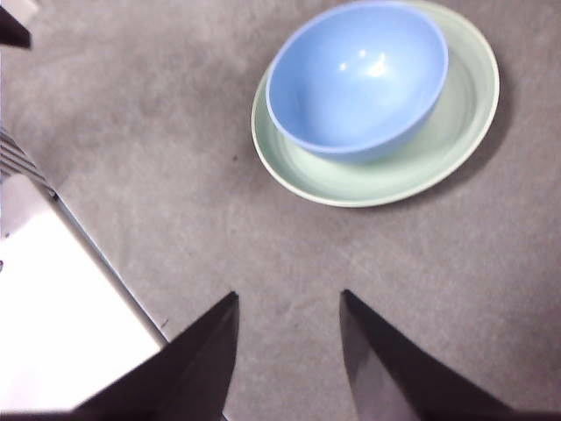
**Question:** Would pixel (394,352) be farther from the viewpoint than pixel (119,370)? Return a boolean.
**Answer:** false

**Question:** What's the distance from my viewpoint to pixel (338,106)?
**Answer:** 0.346 m

**Question:** Which is nearest the camera out of pixel (374,251) and pixel (51,136)?
**Answer:** pixel (374,251)

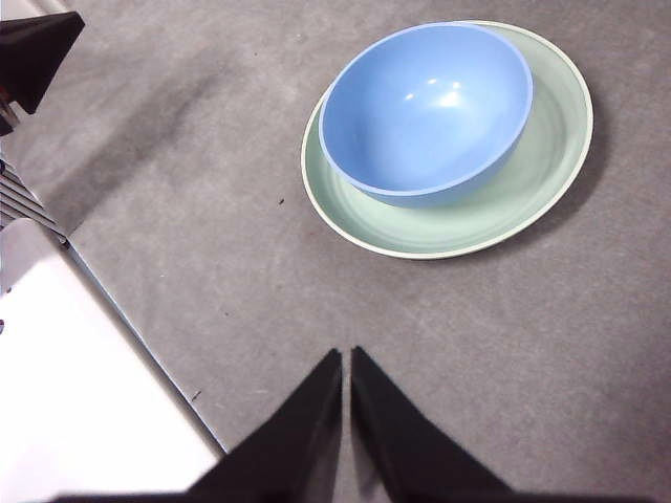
**Question:** Would pixel (330,480) be farther from the viewpoint than pixel (655,259)? Return a boolean.
**Answer:** false

**Question:** What's the distance from my viewpoint to pixel (444,308)?
**Answer:** 0.300 m

**Question:** Which is nearest the camera out of pixel (431,100) and pixel (150,170)?
**Answer:** pixel (431,100)

